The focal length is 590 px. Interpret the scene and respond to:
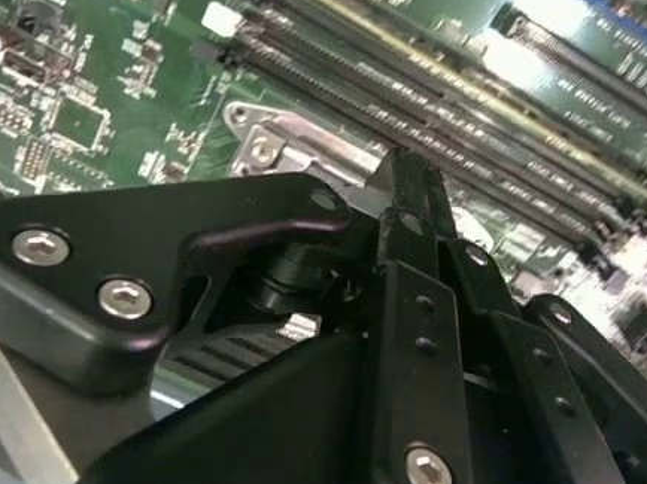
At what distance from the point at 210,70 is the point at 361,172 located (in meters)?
0.058

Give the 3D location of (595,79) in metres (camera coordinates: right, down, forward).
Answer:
(0.081, -0.049, 0.169)

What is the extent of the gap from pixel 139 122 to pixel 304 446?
0.157m

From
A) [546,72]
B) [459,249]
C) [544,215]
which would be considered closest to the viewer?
[459,249]

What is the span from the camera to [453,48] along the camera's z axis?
6.98 inches

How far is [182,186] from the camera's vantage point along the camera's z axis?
3.83 inches

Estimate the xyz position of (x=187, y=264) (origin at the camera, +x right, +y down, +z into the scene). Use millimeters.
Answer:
(-20, 3, 87)

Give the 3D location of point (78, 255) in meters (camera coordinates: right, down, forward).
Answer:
(-0.030, 0.002, 0.076)

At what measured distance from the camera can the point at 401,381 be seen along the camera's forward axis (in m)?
0.074

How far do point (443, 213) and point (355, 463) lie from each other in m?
0.081

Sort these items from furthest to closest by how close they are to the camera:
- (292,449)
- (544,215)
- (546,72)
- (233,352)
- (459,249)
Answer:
(233,352) → (544,215) → (546,72) → (459,249) → (292,449)

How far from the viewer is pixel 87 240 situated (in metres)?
0.078

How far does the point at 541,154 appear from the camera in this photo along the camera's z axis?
0.189m

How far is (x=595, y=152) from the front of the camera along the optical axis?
18.8 centimetres

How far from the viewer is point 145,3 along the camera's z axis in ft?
0.593

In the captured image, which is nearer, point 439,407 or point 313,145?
point 439,407

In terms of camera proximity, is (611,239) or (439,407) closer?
(439,407)

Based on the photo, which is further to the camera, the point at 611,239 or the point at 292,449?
the point at 611,239

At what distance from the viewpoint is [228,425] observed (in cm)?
6.8

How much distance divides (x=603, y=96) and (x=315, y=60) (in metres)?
0.089

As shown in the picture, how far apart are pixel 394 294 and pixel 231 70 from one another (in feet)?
0.357

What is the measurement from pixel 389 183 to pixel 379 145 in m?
0.057

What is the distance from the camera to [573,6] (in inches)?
6.62
